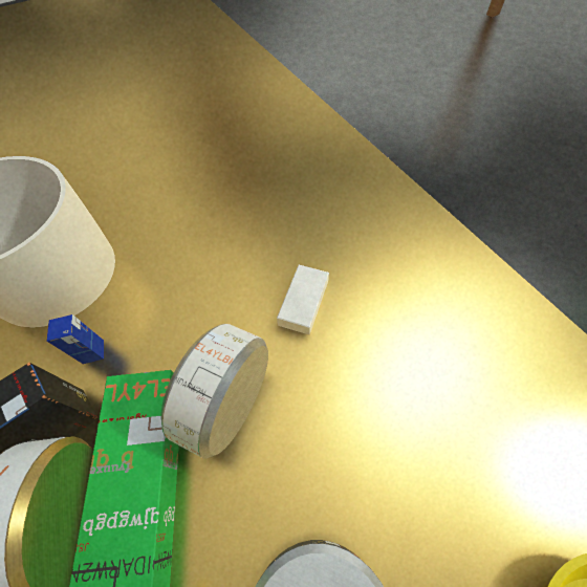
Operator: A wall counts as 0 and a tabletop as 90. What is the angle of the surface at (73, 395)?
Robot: about 0 degrees
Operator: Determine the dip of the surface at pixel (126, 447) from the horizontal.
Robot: about 0 degrees
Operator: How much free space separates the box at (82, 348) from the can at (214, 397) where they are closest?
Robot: about 10.2 centimetres
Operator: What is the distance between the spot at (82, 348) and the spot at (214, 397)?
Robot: about 14.7 centimetres
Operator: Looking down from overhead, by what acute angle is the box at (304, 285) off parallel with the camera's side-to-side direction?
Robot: about 71 degrees
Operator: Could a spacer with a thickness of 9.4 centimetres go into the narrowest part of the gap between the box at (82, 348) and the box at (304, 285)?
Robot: yep
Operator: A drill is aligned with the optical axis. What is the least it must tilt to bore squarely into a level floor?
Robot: about 31 degrees
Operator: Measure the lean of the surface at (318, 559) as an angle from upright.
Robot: about 89 degrees
